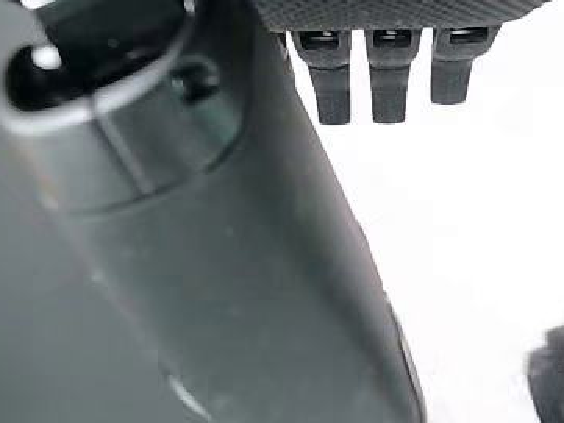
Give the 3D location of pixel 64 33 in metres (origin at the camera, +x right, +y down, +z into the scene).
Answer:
(-0.024, -0.020, 0.055)

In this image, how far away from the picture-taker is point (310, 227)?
67 mm

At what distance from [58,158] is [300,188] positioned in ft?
0.094

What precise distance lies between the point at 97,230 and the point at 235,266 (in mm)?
17

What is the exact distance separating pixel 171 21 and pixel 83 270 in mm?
480

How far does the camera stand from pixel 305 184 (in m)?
0.065

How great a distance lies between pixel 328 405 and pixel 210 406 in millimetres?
19

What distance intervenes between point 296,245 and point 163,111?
2.5 centimetres

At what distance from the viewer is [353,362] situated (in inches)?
3.09

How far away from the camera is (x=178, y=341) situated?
2.67 inches

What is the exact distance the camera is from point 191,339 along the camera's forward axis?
0.222ft

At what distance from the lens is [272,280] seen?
0.066 meters

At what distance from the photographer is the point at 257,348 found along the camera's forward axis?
70mm

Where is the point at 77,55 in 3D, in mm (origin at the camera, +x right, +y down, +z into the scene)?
(-24, -18, 57)

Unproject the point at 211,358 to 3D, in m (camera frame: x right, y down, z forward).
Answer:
(-0.009, 0.020, 0.070)

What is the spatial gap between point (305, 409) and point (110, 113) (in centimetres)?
5.5

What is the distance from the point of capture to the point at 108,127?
0.175 ft

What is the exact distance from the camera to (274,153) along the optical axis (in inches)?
2.39
